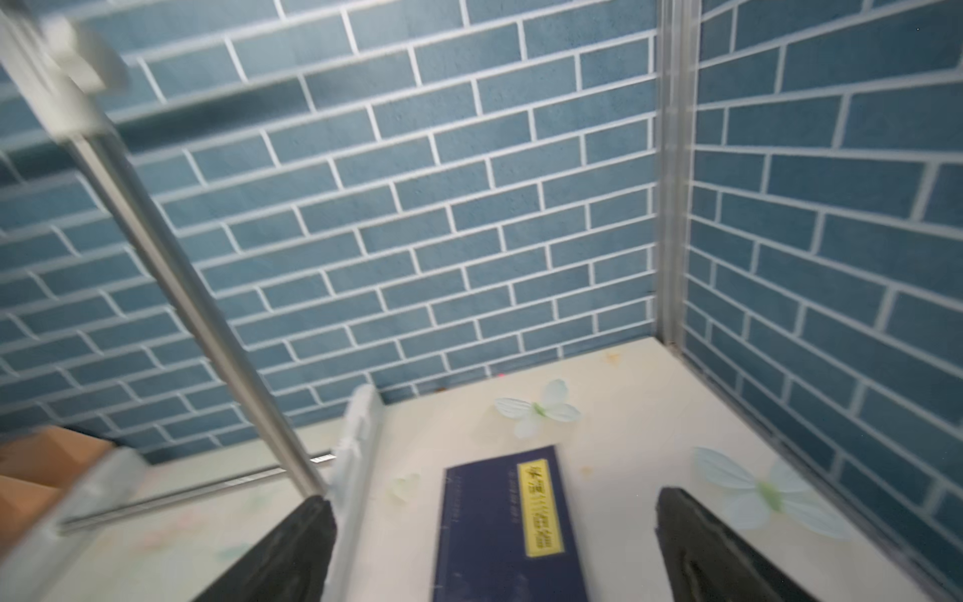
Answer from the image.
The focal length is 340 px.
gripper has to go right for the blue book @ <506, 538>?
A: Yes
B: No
A: Yes

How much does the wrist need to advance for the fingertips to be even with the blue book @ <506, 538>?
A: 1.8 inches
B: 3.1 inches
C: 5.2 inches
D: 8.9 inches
C: 5.2 inches

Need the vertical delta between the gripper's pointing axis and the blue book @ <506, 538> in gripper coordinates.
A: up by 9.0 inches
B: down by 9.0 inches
B: down by 9.0 inches

